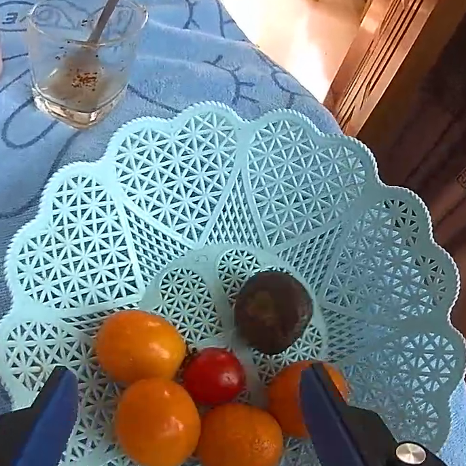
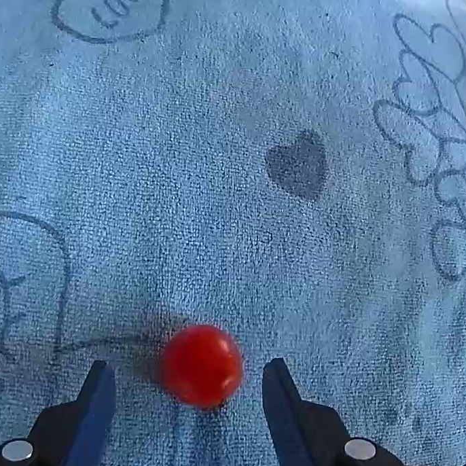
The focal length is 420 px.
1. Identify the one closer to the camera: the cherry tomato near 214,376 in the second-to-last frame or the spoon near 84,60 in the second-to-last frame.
That would be the cherry tomato.
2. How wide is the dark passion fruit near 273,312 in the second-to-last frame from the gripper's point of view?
Approximately 0.037 m.
